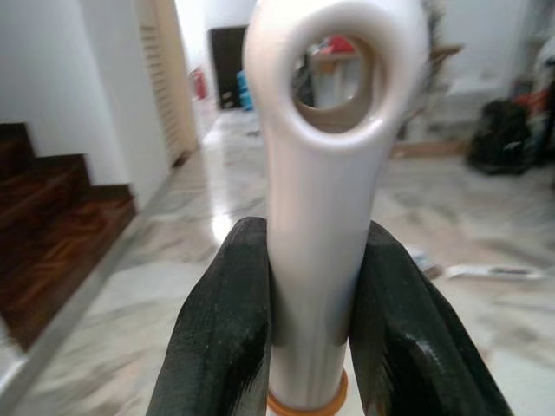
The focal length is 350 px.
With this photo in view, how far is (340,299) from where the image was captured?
2.94 inches

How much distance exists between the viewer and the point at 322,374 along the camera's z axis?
88 mm

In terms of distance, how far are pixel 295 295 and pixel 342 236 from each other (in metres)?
0.015

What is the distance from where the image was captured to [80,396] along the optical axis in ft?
3.023

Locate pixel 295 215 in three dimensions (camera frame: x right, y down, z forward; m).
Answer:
(0.003, 0.002, 0.064)

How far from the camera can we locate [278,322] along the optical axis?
0.240 ft

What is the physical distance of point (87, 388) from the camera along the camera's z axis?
0.936 m

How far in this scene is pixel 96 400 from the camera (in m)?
0.908

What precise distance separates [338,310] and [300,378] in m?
0.022

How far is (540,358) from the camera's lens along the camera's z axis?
91.9cm

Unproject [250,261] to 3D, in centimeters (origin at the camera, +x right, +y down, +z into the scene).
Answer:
(-0.6, 1.1, 6.8)

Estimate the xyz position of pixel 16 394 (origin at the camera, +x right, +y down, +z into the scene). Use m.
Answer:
(-0.678, 0.488, 0.907)

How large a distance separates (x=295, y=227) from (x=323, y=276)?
12 mm

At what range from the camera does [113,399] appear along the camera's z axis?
0.907 metres

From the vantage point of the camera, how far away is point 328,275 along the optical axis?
0.068 m
